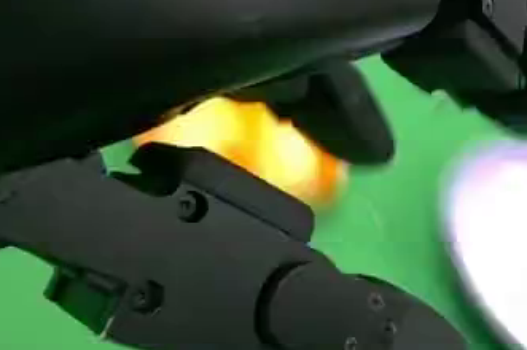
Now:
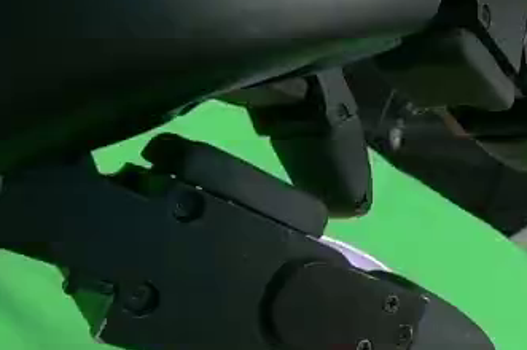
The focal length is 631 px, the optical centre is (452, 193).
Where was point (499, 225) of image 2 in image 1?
out of view
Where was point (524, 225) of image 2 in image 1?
out of view
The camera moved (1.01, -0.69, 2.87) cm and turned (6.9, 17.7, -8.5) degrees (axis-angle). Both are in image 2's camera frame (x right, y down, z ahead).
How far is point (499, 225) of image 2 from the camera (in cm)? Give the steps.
Same point in image 1: out of view, so can't triangulate
Estimated depth: about 113.7 cm
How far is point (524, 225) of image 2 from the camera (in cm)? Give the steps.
Same point in image 1: out of view, so can't triangulate
Estimated depth: about 114.6 cm
